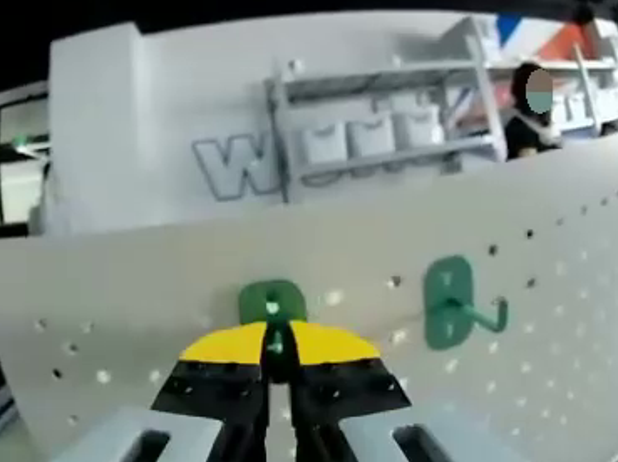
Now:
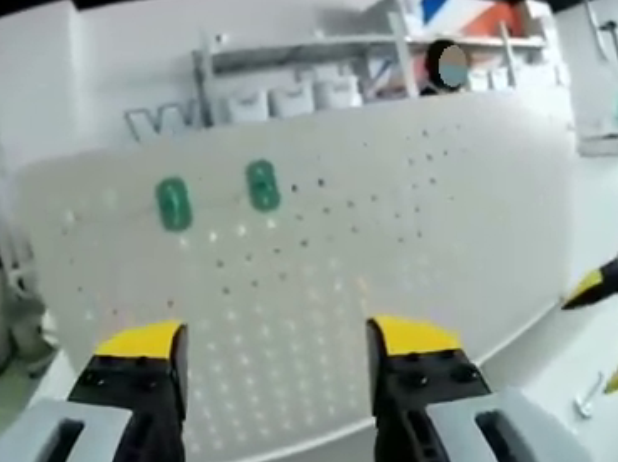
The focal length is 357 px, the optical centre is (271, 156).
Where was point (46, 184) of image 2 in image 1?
[18, 285]
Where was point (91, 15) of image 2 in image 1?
[156, 41]
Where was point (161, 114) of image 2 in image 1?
[231, 145]
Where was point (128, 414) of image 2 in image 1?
on the gripper
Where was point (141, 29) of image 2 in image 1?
[209, 55]
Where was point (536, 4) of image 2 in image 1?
[604, 23]
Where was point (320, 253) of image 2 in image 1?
[509, 394]
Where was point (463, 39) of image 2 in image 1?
[540, 63]
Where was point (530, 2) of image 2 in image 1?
[598, 22]
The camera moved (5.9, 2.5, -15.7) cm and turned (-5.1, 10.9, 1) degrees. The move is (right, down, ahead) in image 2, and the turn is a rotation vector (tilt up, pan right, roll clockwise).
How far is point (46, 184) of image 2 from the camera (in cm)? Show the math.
In image 1: (18, 285)
Lens distortion: too large to triangulate
Depth by eye ≈ 26.0 cm
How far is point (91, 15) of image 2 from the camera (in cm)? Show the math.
In image 1: (156, 41)
Lens distortion: too large to triangulate
Depth by eye ≈ 253.7 cm
